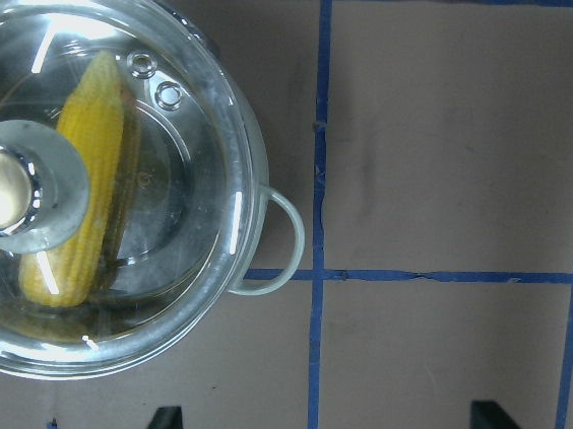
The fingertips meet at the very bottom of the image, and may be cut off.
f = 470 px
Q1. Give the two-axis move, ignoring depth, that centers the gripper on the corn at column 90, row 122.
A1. Left by 147 millimeters; up by 122 millimeters.

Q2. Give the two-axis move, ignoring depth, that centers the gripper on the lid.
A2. Left by 141 millimeters; up by 74 millimeters.

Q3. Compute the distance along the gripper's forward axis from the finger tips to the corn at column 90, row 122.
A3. Approximately 176 millimeters.

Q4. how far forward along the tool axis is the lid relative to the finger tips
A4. Approximately 187 millimeters.

